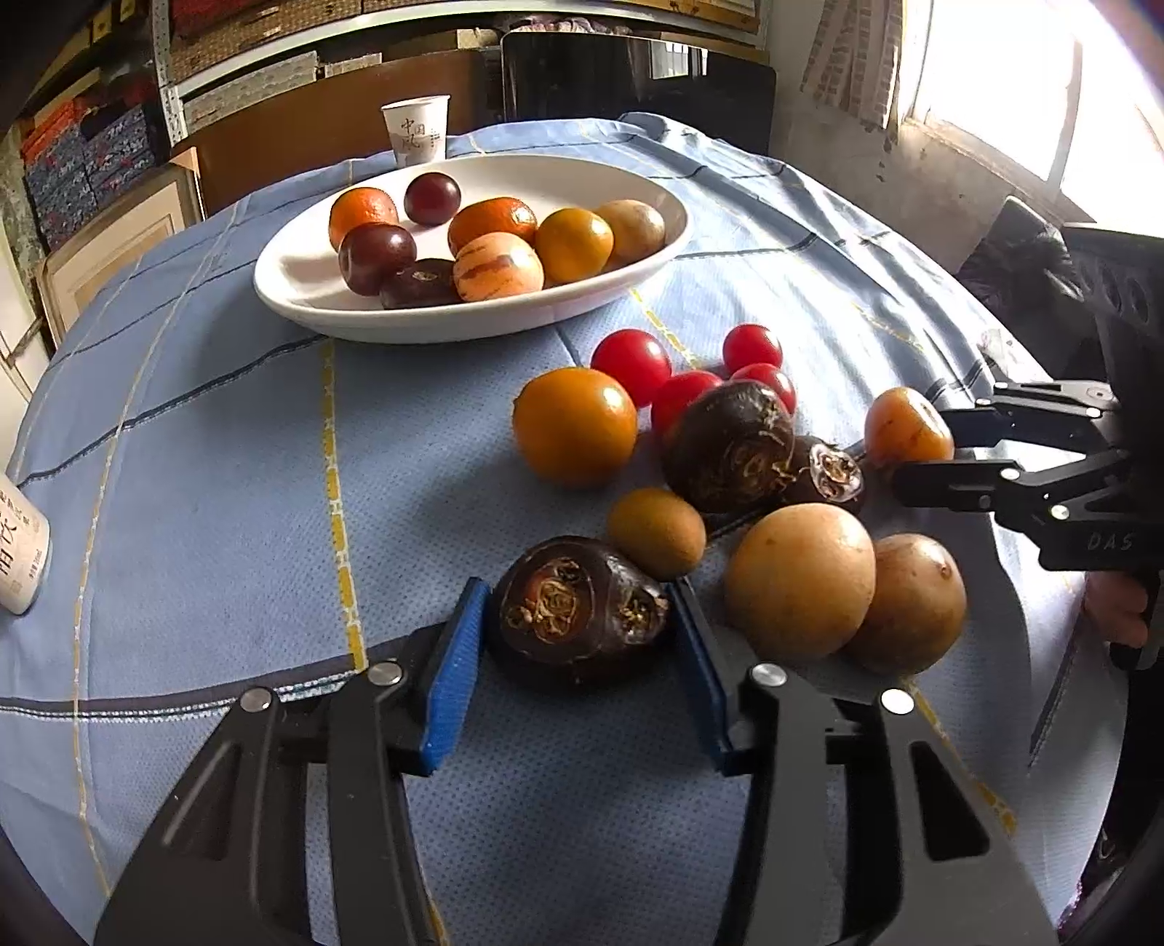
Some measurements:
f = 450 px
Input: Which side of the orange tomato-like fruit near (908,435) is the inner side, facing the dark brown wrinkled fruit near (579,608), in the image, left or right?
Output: left
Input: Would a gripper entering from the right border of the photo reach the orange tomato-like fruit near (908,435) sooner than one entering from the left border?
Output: yes
